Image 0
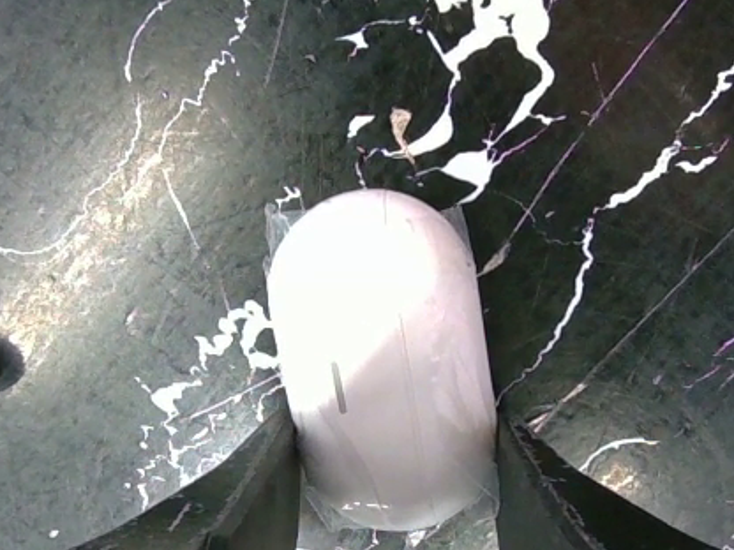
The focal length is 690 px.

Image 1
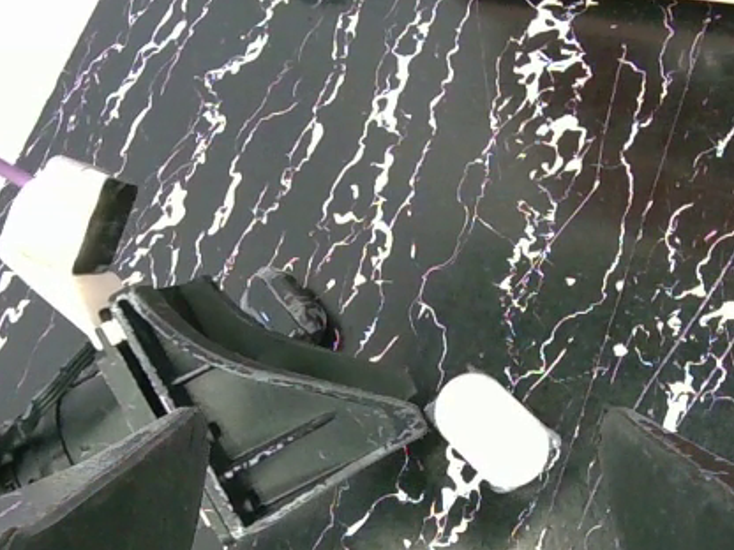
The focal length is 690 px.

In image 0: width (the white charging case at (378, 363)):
4.1 cm
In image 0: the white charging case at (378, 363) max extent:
6.8 cm
